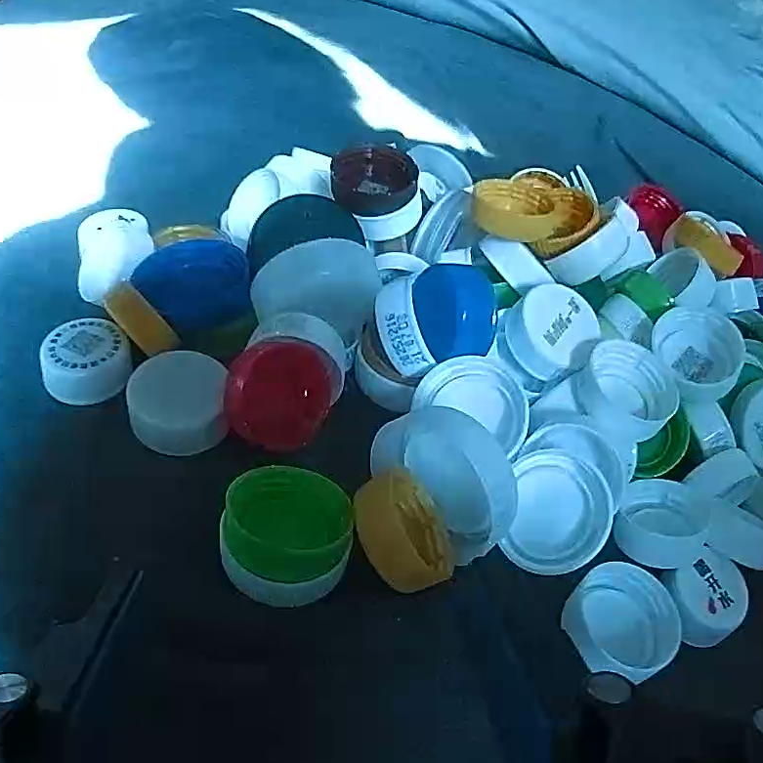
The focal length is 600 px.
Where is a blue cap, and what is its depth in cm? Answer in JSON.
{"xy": [454, 297], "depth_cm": 15.7}
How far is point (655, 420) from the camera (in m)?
0.147
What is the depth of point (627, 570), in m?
0.135
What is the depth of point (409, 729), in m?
0.120
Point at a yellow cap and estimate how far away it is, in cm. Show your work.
Location: (400, 531)
Opposite edges: (369, 480), (432, 585)
Apparent span = sqrt((432 - 369)^2 + (585 - 480)^2) = 122 px
Actual span: about 2.9 cm
Depth = focal length * actual span / apparent span = 600 * 2.9 / 122 = 14.3 cm
